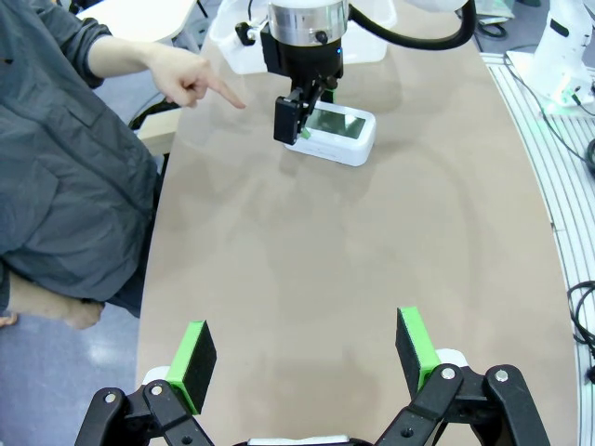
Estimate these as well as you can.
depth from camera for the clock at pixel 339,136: 0.453m.
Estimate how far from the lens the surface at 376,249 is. 0.427m.
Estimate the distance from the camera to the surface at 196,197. 0.500m.
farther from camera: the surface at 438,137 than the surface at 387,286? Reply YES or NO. YES.
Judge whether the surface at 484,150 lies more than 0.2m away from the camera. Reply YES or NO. YES.
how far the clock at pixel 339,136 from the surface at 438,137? 0.165m.
